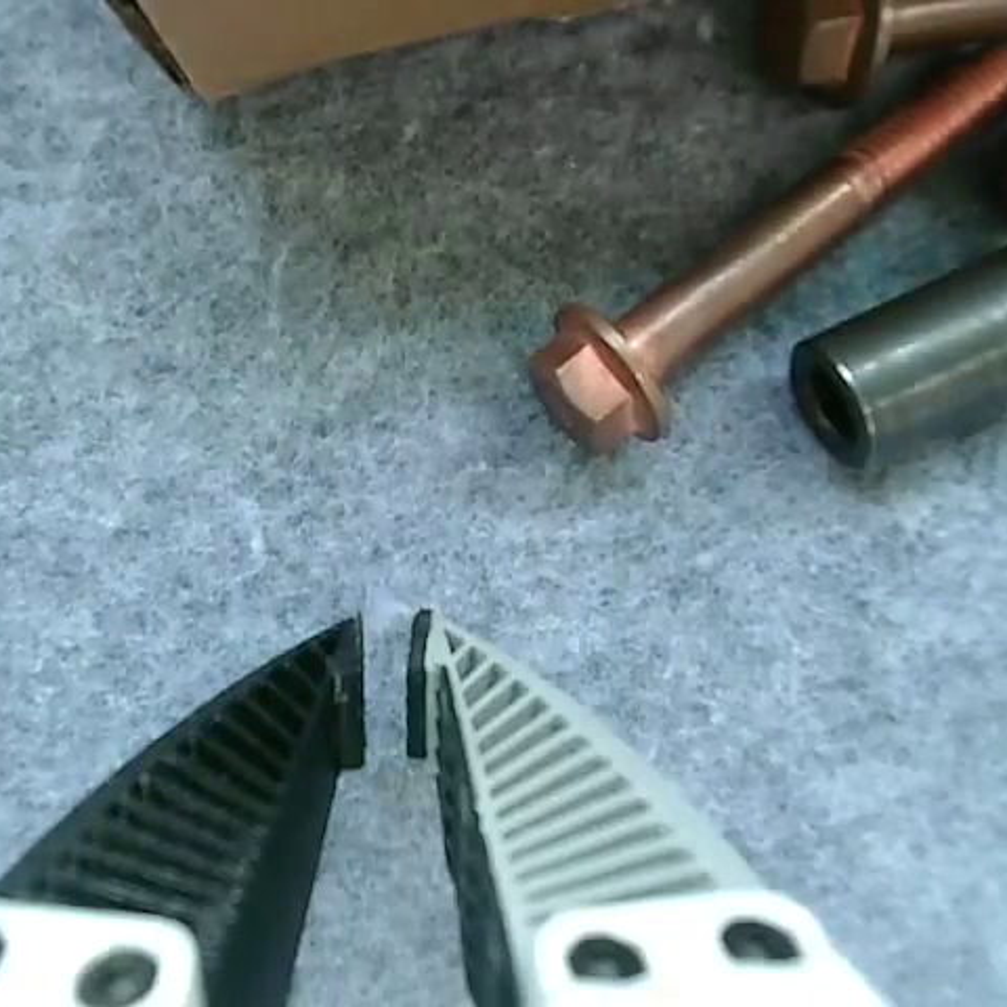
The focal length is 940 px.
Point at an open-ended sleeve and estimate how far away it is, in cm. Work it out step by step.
Position in the image: (947, 347)
Edges: (923, 287), (988, 424)
Size in pixels = √((988 − 923)² + (424 − 287)²) = 152 px
Actual size ≈ 1.8 cm
Depth = focal length × actual size ÷ size in pixels = 940 × 1.8 ÷ 152 = 11.1 cm
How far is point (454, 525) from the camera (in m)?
0.127
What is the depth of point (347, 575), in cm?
12.8
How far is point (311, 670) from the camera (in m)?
0.116
